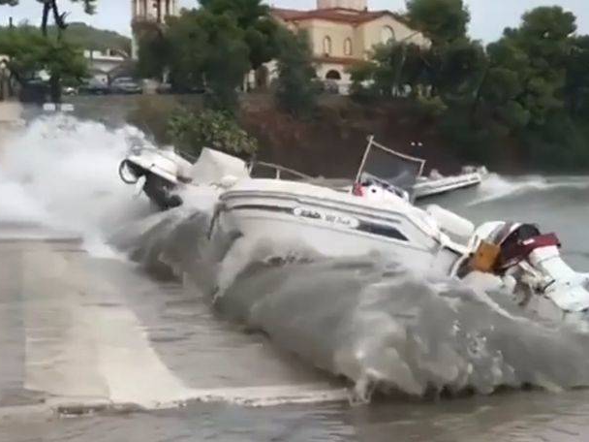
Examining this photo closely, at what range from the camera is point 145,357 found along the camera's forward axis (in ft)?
36.9

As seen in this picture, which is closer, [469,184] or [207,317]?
[207,317]

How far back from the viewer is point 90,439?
8.74 m

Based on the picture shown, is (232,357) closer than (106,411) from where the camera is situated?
No

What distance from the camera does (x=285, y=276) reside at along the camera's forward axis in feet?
46.9

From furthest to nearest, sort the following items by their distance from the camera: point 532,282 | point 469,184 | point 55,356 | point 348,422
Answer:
1. point 469,184
2. point 532,282
3. point 55,356
4. point 348,422

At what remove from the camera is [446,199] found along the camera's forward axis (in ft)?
189

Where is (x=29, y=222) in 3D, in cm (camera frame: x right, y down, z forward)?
(-533, 3, 2864)

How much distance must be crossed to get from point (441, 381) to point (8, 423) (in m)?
3.17

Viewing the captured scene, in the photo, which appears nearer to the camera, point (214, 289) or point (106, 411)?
point (106, 411)

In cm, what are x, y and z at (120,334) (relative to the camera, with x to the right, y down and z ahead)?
(-150, 98, 1230)

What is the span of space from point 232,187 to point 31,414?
25.4 feet

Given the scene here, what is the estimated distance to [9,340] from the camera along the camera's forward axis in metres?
11.9

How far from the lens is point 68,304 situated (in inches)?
555

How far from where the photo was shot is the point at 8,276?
1669cm

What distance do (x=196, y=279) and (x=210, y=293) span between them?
45.9 inches

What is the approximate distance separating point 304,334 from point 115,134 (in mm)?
32363

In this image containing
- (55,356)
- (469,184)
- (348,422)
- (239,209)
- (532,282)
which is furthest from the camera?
(469,184)

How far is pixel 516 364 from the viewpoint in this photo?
36.1ft

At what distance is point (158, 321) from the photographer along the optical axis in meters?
13.4

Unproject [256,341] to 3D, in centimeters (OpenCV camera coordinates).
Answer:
(-33, 104, 1231)

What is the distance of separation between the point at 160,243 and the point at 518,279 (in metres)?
7.51

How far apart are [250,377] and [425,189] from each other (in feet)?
101
